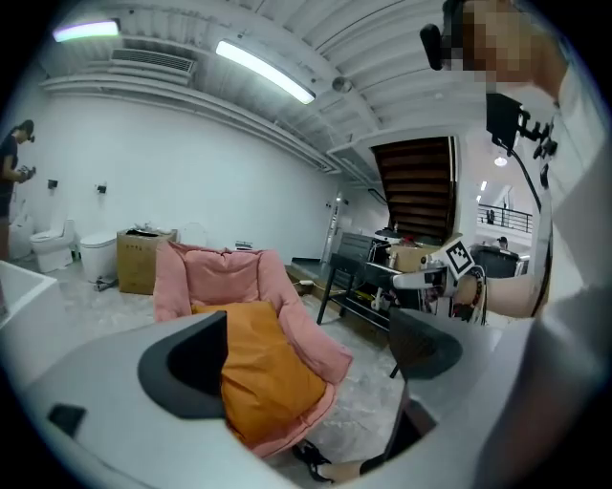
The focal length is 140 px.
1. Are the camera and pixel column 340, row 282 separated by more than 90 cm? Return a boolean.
True
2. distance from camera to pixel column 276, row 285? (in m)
0.740
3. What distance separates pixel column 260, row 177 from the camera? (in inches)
93.9
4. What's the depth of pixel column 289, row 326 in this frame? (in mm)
617
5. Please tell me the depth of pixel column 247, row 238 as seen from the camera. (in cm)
242.9
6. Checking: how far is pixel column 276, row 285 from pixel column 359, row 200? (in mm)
4342
